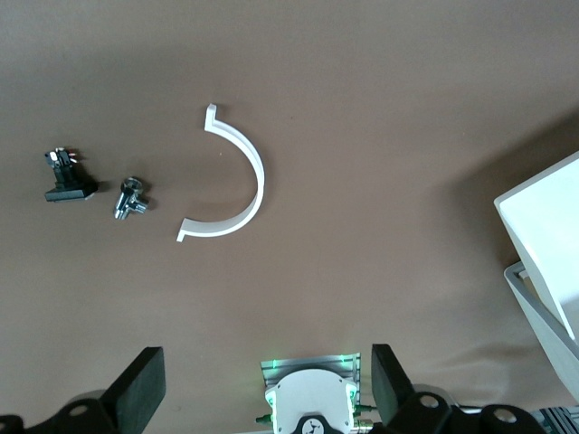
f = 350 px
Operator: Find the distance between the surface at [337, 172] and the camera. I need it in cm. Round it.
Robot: 46 centimeters
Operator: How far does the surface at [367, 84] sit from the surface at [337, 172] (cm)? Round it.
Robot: 11 centimeters
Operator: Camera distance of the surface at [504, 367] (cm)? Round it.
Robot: 71 centimeters
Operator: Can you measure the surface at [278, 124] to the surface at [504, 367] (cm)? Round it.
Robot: 68 centimeters
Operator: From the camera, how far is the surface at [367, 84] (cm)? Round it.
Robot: 40 centimeters
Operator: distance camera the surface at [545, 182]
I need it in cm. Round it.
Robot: 38 centimeters
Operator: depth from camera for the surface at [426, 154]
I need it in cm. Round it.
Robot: 45 centimeters
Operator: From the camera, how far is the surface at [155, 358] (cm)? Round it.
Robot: 14 centimeters
